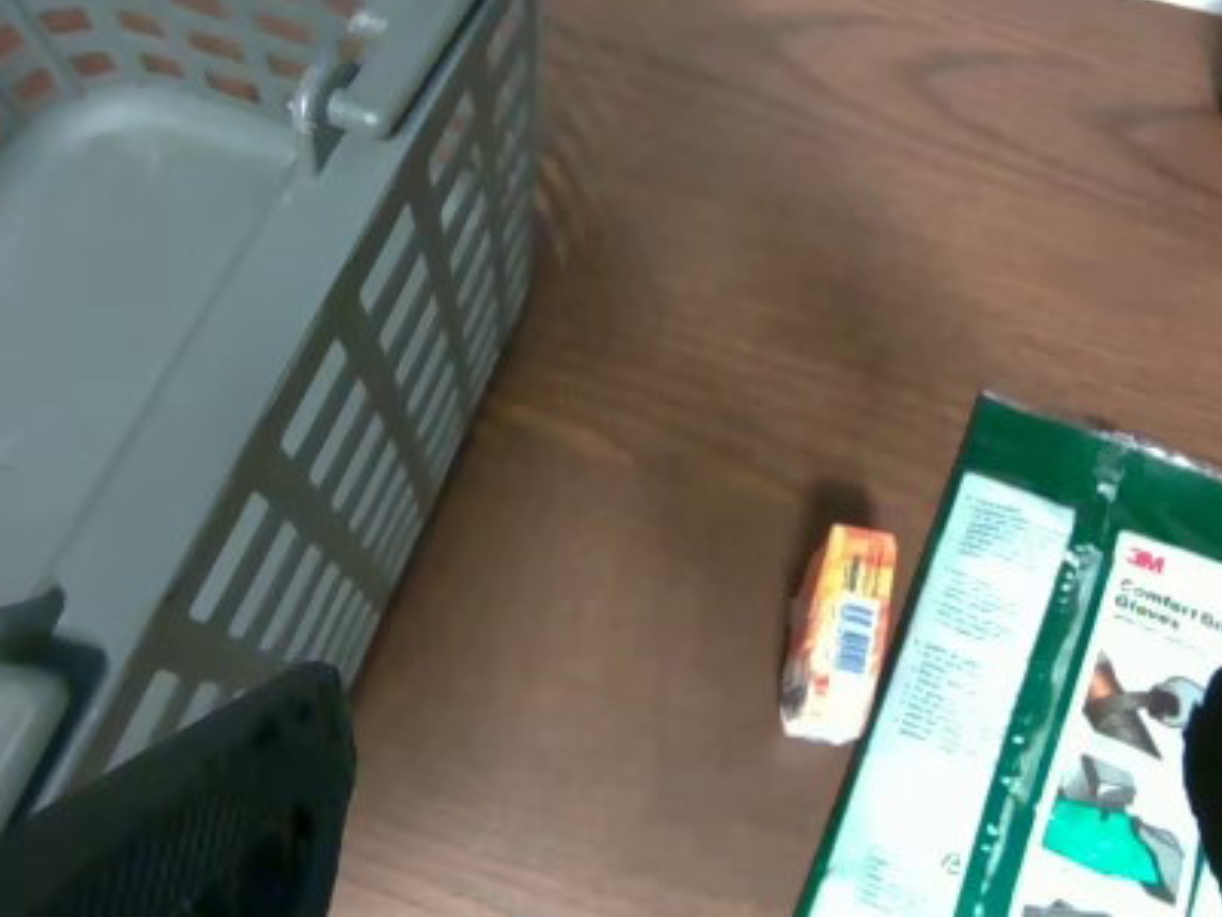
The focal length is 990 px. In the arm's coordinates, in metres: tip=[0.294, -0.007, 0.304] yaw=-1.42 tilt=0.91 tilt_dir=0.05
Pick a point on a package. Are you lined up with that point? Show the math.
Package: pixel (839, 616)
Spot straight below the gripper: (641, 805)
Gap right in the picture ≈ 0.066 m
Gap up in the picture ≈ 0.063 m
Picture right, in the arm's axes = (cos(yaw), sin(yaw)) = (cos(-1.42), sin(-1.42)) = (0.150, -0.989)
Picture up, in the arm's axes = (-sin(yaw), cos(yaw)) = (0.989, 0.150)
Move = gap right · picture right + gap up · picture up = 0.066 · (0.150, -0.989) + 0.063 · (0.989, 0.150) = (0.072, -0.056) m
Target = tip + move = (0.294, -0.007) + (0.072, -0.056) = (0.366, -0.063) m
Distance to move = √(0.072² + (-0.056)²) = 0.091 m
Lined up (within 0.02 m)? 0.091 ≥ 0.02, so no
